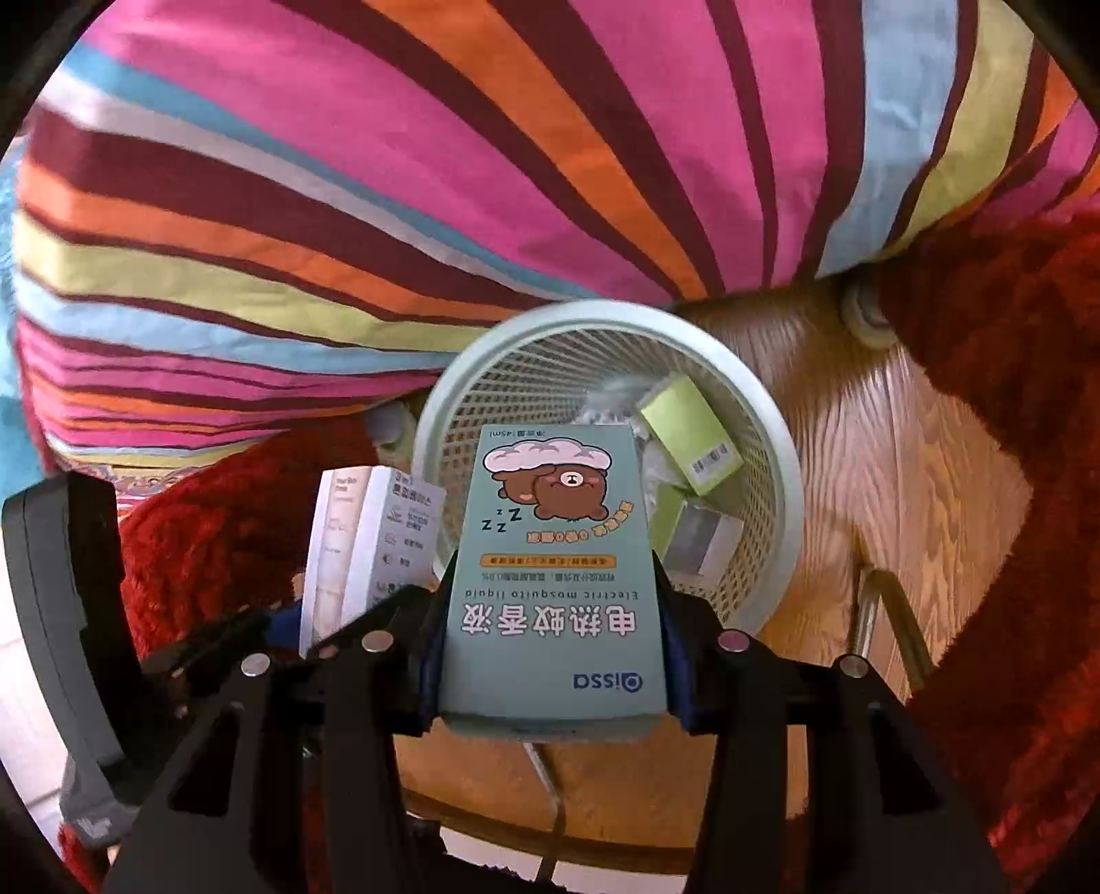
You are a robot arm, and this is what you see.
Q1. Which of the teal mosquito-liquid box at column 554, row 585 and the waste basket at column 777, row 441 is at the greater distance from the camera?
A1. My answer is the waste basket.

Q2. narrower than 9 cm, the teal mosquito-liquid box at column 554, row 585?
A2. yep

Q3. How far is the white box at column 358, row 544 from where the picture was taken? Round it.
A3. It's about 14 cm away.

